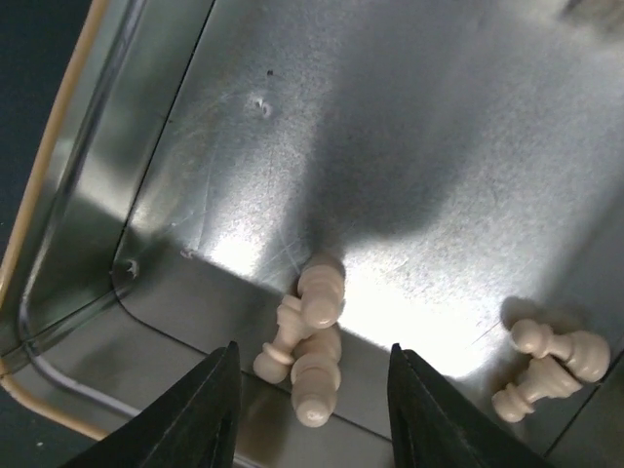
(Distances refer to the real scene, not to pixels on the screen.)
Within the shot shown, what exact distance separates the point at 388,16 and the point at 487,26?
0.032 m

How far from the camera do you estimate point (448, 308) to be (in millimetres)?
139

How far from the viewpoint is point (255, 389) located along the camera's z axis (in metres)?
0.143

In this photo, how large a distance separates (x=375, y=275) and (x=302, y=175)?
44 millimetres

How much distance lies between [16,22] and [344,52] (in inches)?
4.47

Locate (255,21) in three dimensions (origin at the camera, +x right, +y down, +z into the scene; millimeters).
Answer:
(-19, -70, 124)

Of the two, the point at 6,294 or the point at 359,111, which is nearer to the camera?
the point at 6,294

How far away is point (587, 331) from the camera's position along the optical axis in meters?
0.138

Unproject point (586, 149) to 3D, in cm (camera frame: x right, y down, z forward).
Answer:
(9.1, -2.9, 12.6)

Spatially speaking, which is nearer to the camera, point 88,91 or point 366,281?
point 88,91

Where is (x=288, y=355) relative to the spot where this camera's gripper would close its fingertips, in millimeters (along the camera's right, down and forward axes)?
(-9, 5, 28)

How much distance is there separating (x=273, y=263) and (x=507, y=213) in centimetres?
8.4

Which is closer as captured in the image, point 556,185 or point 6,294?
point 6,294

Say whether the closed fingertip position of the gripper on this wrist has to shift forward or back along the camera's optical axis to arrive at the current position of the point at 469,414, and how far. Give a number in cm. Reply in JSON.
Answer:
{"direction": "back", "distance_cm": 3.5}

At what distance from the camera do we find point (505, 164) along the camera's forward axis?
12.9cm

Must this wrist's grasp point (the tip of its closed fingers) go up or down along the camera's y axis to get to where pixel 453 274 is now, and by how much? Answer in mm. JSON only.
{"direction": "up", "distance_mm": 19}

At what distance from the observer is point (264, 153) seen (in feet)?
0.435

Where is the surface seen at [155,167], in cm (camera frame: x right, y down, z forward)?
(-5.6, -2.4, 13.4)

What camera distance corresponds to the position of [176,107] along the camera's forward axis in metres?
0.130

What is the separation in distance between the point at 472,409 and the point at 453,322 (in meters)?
0.082

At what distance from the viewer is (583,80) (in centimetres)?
12.2

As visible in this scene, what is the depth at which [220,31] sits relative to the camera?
125 millimetres

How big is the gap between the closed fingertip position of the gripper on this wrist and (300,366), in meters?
0.024

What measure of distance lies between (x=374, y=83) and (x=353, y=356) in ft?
0.321

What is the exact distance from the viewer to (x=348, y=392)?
0.485 ft
